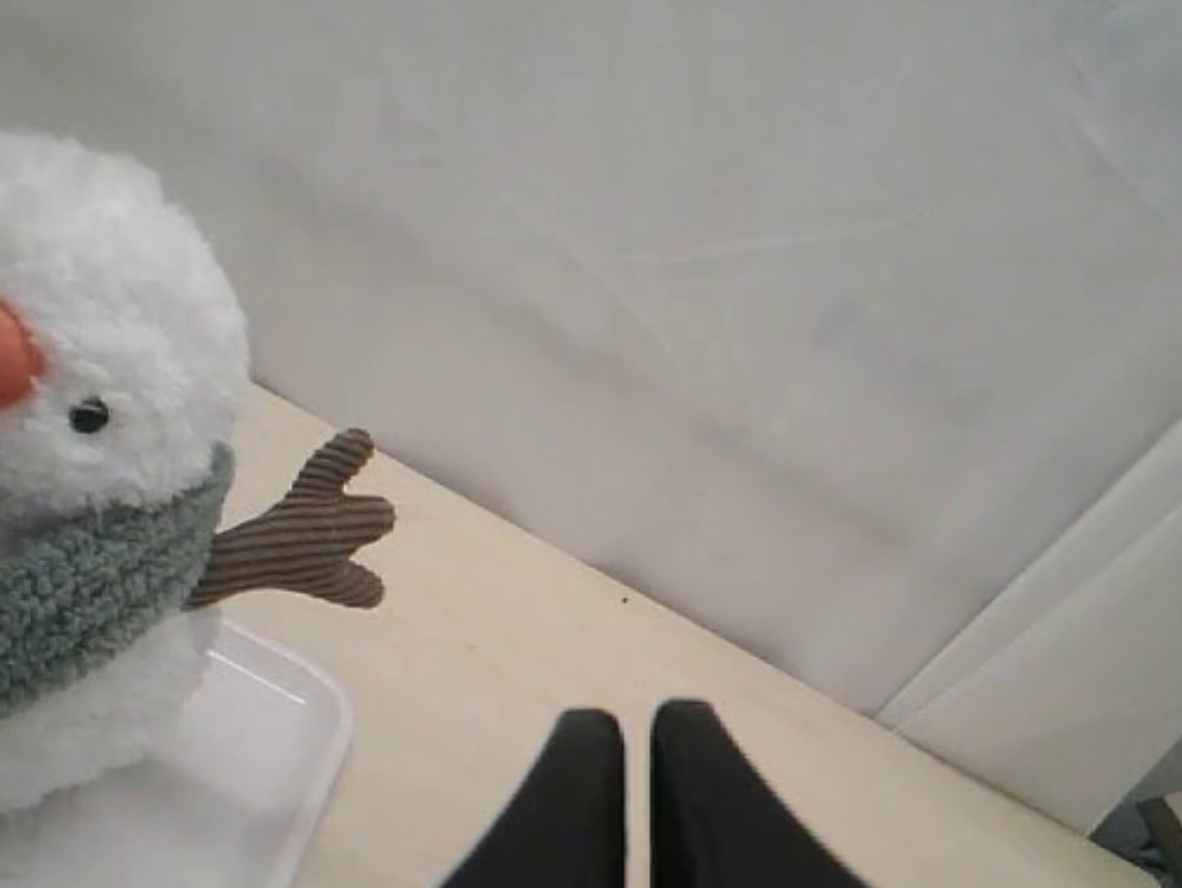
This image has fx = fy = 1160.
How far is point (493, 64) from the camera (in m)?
0.624
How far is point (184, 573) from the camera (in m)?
0.313
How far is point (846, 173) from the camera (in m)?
0.641
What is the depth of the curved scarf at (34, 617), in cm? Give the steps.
Real size ≈ 3.4 cm
Edge pixels: (3, 558), (67, 681)
Size in the image = √((67 − 3)² + (681 − 558)²) = 139 px
Depth = focal length × real size / size in the image = 1160 × 3.4 / 139 = 28.4 cm
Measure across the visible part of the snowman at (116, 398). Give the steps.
Real size ≈ 16.9 cm
Edge pixels: (116, 156), (116, 766)
Size in the image = 766 − 156 = 610 px
